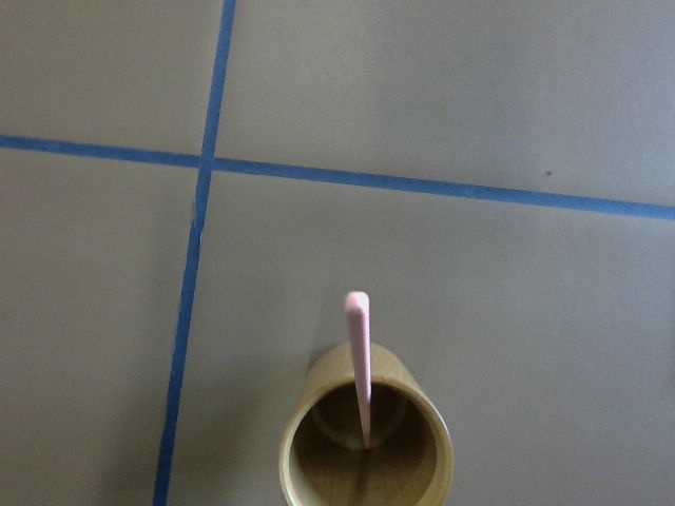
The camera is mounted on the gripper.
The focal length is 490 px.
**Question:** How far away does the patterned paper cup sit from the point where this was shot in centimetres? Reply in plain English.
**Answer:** I can't tell, because I don't see any patterned paper cup.

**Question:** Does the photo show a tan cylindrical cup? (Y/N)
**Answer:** Y

